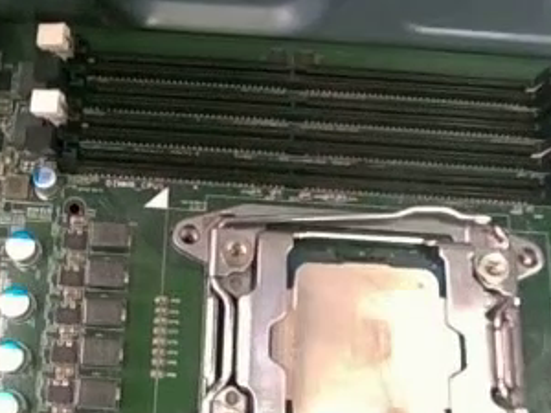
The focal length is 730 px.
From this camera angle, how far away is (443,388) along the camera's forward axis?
0.636 ft

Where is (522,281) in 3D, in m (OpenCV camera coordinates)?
(0.067, 0.021, 0.214)

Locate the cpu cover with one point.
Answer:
(500, 351)

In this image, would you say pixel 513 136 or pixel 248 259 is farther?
pixel 513 136

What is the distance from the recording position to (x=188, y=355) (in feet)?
0.626

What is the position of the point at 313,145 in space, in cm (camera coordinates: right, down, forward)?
(1.0, -1.7, 21.1)

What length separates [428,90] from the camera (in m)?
0.221

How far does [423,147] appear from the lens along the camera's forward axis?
0.712 feet

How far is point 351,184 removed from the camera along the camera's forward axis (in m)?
0.211

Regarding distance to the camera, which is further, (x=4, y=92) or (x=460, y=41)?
(x=460, y=41)

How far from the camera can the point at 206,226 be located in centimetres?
20.0

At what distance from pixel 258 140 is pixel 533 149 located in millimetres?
78

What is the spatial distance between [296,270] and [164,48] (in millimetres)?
76

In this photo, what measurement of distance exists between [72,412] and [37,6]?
4.50 inches

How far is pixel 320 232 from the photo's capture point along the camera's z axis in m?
0.202

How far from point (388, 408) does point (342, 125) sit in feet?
0.260

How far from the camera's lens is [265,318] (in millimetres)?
191
